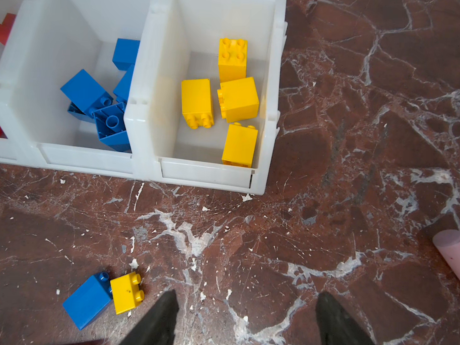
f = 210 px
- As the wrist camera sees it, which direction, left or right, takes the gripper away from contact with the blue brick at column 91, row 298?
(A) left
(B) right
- B
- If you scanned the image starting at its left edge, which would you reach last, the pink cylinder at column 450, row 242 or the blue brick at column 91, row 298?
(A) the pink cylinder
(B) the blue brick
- A
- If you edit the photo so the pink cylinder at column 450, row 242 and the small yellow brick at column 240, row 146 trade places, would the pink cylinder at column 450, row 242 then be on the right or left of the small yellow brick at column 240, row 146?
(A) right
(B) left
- B
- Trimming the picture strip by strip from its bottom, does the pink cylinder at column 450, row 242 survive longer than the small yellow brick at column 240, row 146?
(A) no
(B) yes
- A
